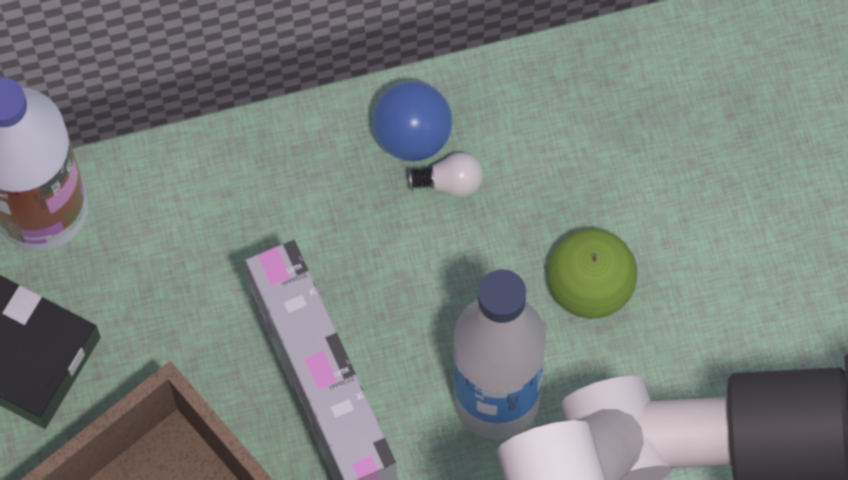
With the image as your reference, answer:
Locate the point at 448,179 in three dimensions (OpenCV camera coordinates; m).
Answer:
(0.017, -0.043, 2.128)

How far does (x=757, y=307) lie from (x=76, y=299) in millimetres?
479

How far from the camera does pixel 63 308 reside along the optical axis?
6.868 ft

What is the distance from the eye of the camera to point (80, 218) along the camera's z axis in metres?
2.131

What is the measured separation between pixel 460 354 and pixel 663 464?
201mm

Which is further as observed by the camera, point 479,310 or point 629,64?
point 629,64

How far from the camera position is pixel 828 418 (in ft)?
5.849

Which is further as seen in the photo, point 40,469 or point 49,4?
point 49,4

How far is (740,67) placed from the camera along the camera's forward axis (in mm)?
2183

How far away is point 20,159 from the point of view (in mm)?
1995

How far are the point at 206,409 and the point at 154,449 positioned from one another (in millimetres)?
83

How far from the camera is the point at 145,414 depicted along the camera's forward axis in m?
2.055

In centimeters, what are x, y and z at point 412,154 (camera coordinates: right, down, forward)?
(-0.8, -6.0, 212.5)

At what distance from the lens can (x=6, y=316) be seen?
2.092 meters

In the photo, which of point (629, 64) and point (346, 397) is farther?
point (629, 64)

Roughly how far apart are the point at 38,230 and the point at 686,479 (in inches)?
18.93

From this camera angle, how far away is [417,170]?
213.6 centimetres
